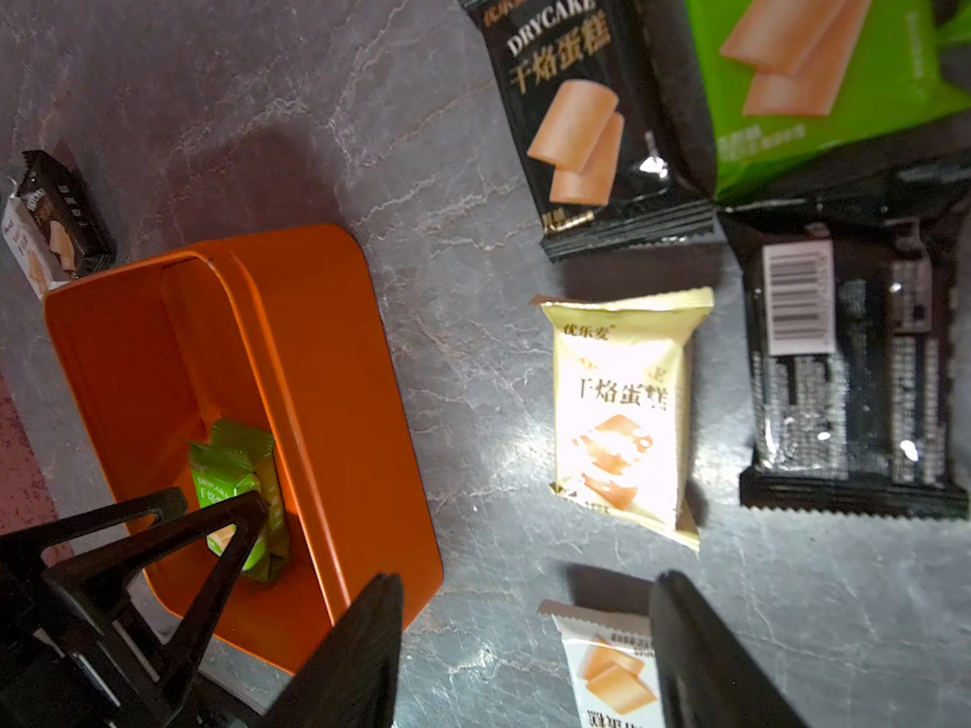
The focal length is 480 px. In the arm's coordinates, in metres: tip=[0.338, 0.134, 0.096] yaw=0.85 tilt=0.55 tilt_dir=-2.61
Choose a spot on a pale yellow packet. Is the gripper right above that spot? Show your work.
Pale yellow packet: at (624, 415)
Where the gripper would land: (637, 440)
Gap right in the image ≈ -0.005 m
Gap up in the image ≈ 0.007 m
Image right, in the arm's axes = (cos(yaw), sin(yaw)) = (cos(0.85), sin(0.85)) = (0.660, 0.751)
Image up, in the arm's axes = (-sin(yaw), cos(yaw)) = (-0.751, 0.660)
Move = gap right · image right + gap up · image up = -0.005 · (0.660, 0.751) + 0.007 · (-0.751, 0.660) = (-0.009, 0.001) m
Goal = tip + move = (0.338, 0.134) + (-0.009, 0.001) = (0.329, 0.135) m
Length of the move = √((-0.009)² + 0.001²) = 0.009 m
Lined up (within 0.02 m)? 0.009 < 0.02, so yes
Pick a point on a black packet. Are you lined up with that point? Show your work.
Black packet: at (593, 109)
Where the gripper would land: (637, 440)
Gap right in the image ≈ -0.017 m
Gap up in the image ≈ 0.091 m
Image right, in the arm's axes = (cos(yaw), sin(yaw)) = (cos(0.85), sin(0.85)) = (0.660, 0.751)
Image up, in the arm's axes = (-sin(yaw), cos(yaw)) = (-0.751, 0.660)
Move = gap right · image right + gap up · image up = -0.017 · (0.660, 0.751) + 0.091 · (-0.751, 0.660) = (-0.080, 0.047) m
Goal = tip + move = (0.338, 0.134) + (-0.080, 0.047) = (0.258, 0.181) m
Length of the move = √((-0.080)² + 0.047²) = 0.093 m
Lined up (within 0.02 m)? 0.093 ≥ 0.02, so no
